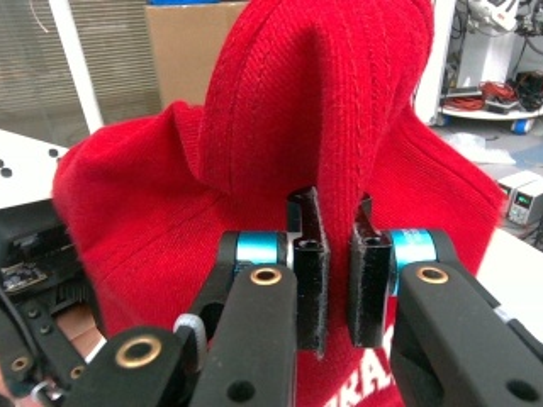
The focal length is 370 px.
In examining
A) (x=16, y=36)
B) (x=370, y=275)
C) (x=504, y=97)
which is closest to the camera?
(x=370, y=275)

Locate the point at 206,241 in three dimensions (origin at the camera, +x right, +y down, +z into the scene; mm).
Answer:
(-21, 12, 118)

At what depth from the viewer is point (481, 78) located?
2722mm

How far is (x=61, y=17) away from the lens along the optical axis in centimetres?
176.2

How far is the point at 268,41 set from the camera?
0.282 ft

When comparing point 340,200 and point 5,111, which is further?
point 5,111

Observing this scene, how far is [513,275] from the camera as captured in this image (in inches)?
15.90

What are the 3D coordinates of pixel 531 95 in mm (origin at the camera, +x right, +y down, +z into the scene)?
(1975, -818, 2692)

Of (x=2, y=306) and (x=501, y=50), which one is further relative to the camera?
(x=501, y=50)

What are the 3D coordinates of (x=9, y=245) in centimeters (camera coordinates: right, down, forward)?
(-11.6, 1.8, 16.8)

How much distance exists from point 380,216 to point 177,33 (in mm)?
1810

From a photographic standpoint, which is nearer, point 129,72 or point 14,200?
point 14,200

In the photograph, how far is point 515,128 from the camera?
8.606 feet

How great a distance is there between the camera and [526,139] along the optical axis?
246.8 cm

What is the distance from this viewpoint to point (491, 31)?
251.3cm

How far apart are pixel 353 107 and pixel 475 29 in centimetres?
315.6

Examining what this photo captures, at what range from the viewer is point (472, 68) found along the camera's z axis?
9.039ft

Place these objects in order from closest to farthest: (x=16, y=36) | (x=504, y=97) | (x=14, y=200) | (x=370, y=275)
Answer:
(x=370, y=275), (x=14, y=200), (x=16, y=36), (x=504, y=97)

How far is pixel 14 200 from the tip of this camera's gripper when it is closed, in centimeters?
13.1

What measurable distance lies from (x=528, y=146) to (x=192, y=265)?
285.3 cm

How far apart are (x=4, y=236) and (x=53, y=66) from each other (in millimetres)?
2394

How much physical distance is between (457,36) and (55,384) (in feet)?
10.88

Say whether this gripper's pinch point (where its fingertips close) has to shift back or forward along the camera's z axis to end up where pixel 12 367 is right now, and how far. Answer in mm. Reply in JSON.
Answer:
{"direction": "forward", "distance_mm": 42}

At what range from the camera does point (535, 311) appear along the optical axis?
359 millimetres

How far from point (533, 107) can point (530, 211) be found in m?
1.52

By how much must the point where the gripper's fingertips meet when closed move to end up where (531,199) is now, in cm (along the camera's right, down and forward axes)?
(112.5, -2.5, 144.3)

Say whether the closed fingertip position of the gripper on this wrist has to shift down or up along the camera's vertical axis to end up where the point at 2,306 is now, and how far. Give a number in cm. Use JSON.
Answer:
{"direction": "down", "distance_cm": 4.0}
